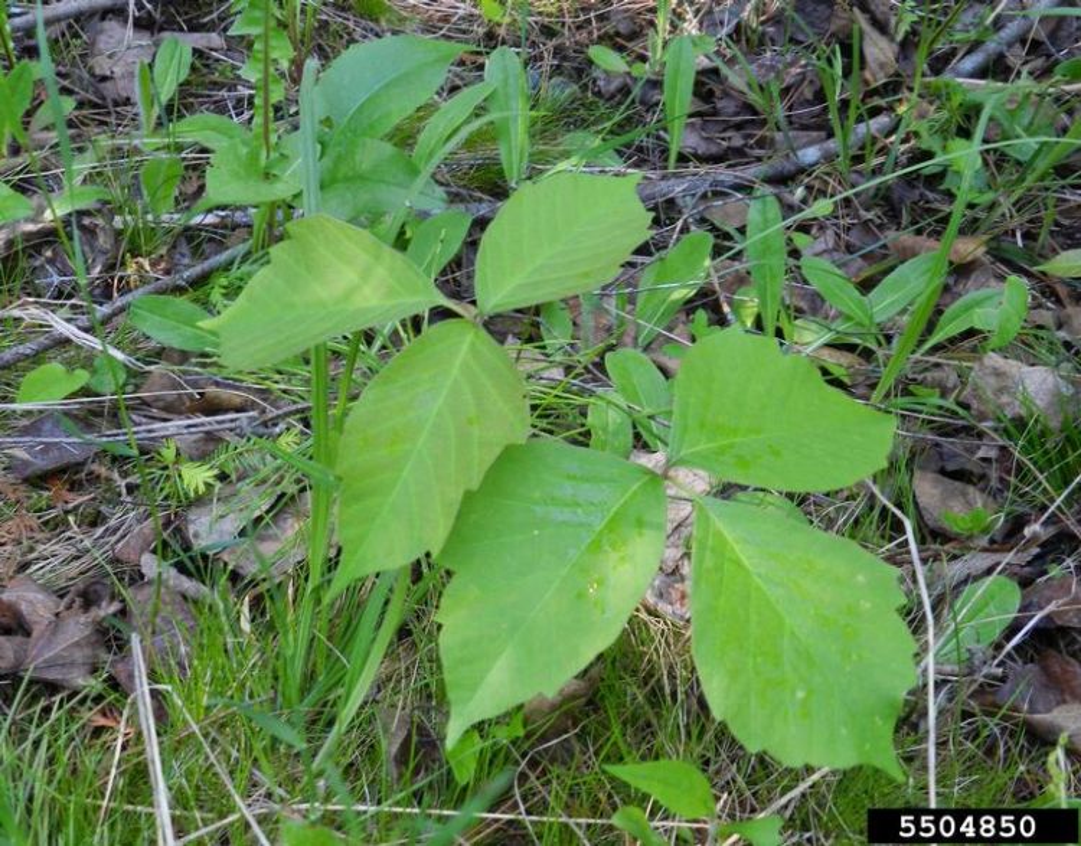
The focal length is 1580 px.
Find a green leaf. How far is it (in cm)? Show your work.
Pixel: (542, 574)
Opposite edges: (447, 741), (611, 456)
Apparent span = √((611 − 447)² + (741 − 456)²) = 329 px
Real span ≈ 11.0 cm
Depth = focal length × real span / apparent span = 1580 × 11.0 / 329 = 52.8 cm
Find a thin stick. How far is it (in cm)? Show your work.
Pixel: (928, 643)
Opposite edges: (868, 479), (937, 804)
Apparent span = √((937 − 868)² + (804 − 479)²) = 332 px
Real span ≈ 11.6 cm
Depth = focal length × real span / apparent span = 1580 × 11.6 / 332 = 55.2 cm
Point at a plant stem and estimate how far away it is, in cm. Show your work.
Pixel: (316, 427)
Opposite edges: (294, 704), (316, 64)
Apparent span = √((316 − 294)² + (704 − 64)²) = 640 px
Real span ≈ 24.7 cm
Depth = focal length × real span / apparent span = 1580 × 24.7 / 640 = 61.0 cm
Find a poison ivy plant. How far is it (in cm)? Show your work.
Pixel: (577, 502)
Opposite edges: (271, 248), (900, 698)
Apparent span = √((900 − 271)² + (698 − 248)²) = 773 px
Real span ≈ 26.0 cm
Depth = focal length × real span / apparent span = 1580 × 26.0 / 773 = 53.1 cm
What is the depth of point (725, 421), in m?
0.55
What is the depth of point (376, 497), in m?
0.53
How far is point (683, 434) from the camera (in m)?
0.55
